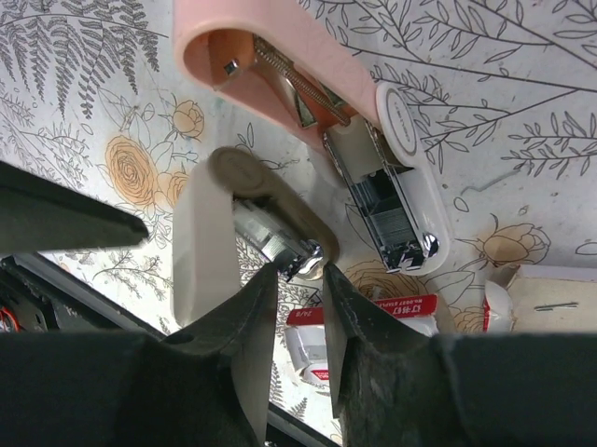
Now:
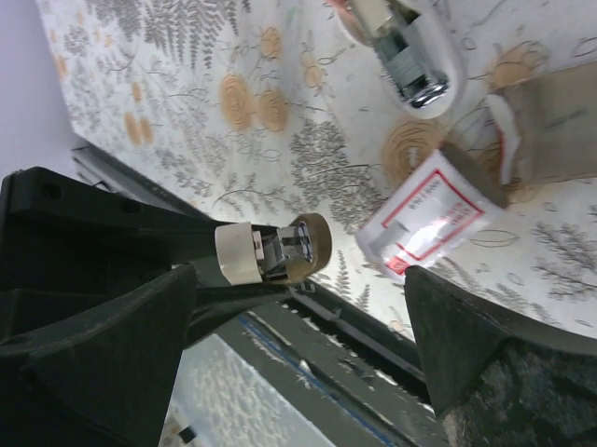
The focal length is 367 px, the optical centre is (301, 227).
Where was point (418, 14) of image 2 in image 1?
[413, 168]
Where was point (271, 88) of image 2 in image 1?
[187, 171]
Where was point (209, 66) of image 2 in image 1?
[88, 116]
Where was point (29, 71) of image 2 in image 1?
out of view
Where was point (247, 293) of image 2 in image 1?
moved
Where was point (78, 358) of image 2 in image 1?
on the gripper
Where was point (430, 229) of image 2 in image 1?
hidden
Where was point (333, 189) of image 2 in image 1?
hidden
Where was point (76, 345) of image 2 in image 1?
on the gripper
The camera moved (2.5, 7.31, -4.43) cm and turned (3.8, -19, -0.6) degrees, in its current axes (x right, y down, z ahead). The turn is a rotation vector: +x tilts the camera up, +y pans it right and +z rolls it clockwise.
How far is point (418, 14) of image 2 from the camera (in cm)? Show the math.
Match in image 1: (413, 168)
Lens distortion: small
Corrected for the turn = (413, 168) rotated by (-3.8, 19, 0.6) degrees = (566, 187)
Shift in y = 187 - 14 = 173 px
Pixels from centre = 187 - 227 = -40 px
Depth = (focal length × move down - pixels from centre × move ahead) / shift = (367 × 7.31 - (-40) × (-4.43)) / 173 = (2682.77 - 177.2) / 173 = 2505.57 / 173 = 14.5 cm
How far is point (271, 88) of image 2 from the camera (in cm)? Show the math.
Match in image 1: (187, 171)
Lens distortion: small
Corrected for the turn = (187, 171) rotated by (-3.8, 19, 0.6) degrees = (313, 197)
Shift in y = 197 - 88 = 109 px
Pixels from centre = 197 - 227 = -30 px
Depth = (focal length × move down - pixels from centre × move ahead) / shift = (367 × 7.31 - (-30) × (-4.43)) / 109 = (2682.77 - 132.9) / 109 = 2549.87 / 109 = 23.4 cm
